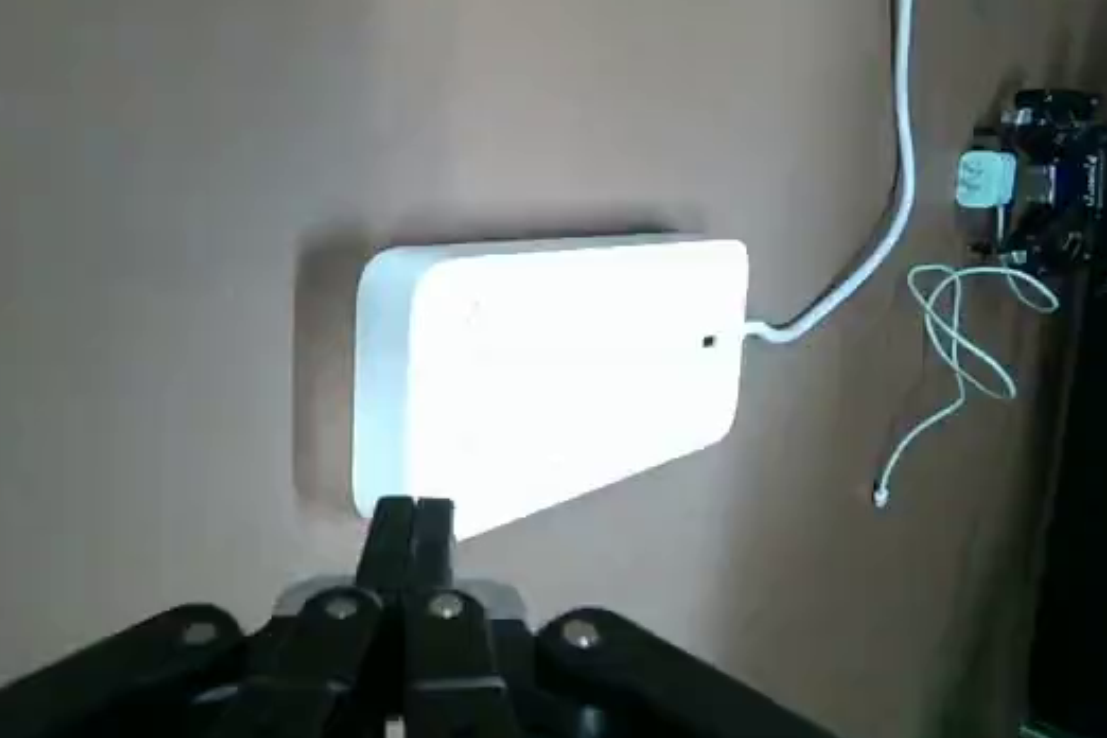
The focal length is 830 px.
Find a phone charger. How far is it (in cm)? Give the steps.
Pixel: (531, 374)
Edges: (544, 240), (555, 502)
Span in the image = √((555 − 544)² + (502 − 240)²) = 262 px
Real span ≈ 8.8 cm
Depth = focal length × real span ÷ span in the image = 830 × 8.8 ÷ 262 = 27.9 cm
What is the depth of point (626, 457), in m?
0.30
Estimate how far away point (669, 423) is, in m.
0.32
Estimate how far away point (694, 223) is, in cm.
36.7
